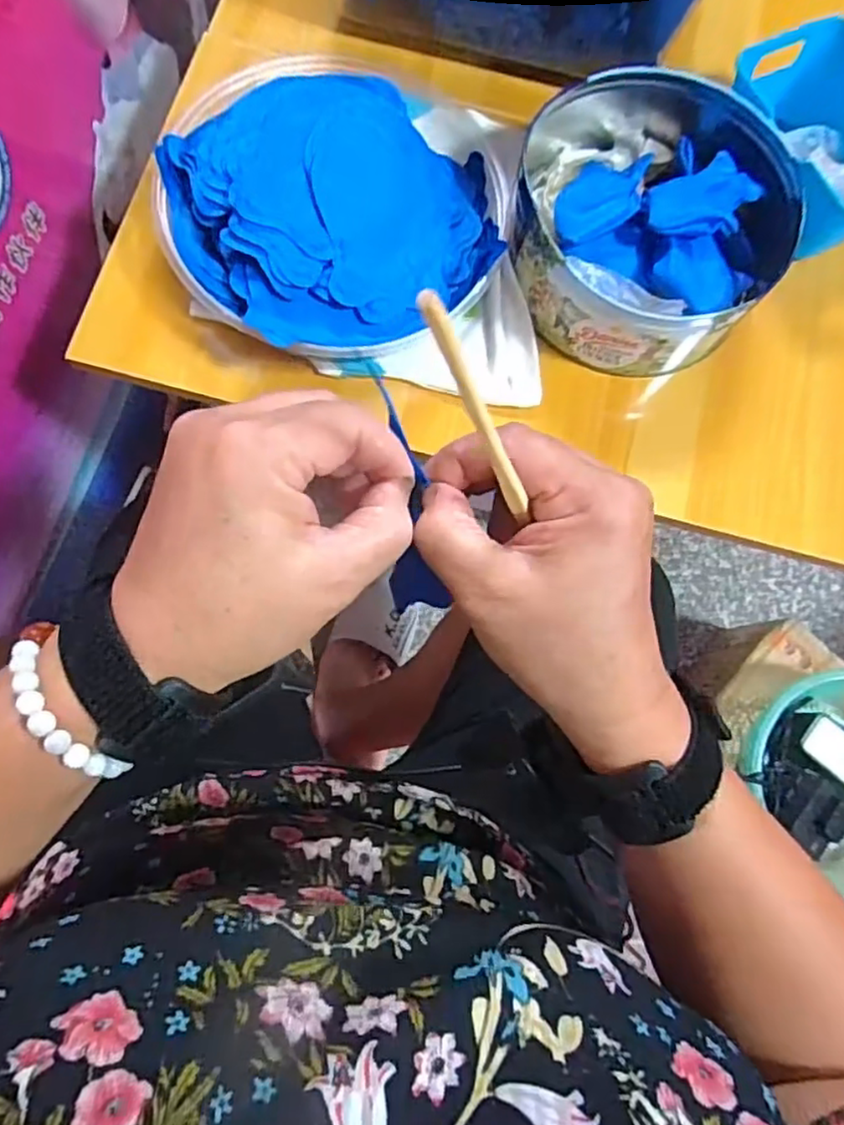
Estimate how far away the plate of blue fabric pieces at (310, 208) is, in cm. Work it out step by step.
Endpoints: (155, 208), (500, 208)
Actual size ≈ 24.0 cm
Size in pixels = 500 - 155 = 345 px
Focal length ≈ 660 px
Depth = focal length * actual size / size in pixels = 660 * 24.0 / 345 = 45.9 cm
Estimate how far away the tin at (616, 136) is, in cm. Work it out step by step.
Endpoints: (657, 67), (657, 376)
Actual size ≈ 22.2 cm
Size in pixels = 376 - 67 = 309 px
Depth = focal length * actual size / size in pixels = 660 * 22.2 / 309 = 47.4 cm
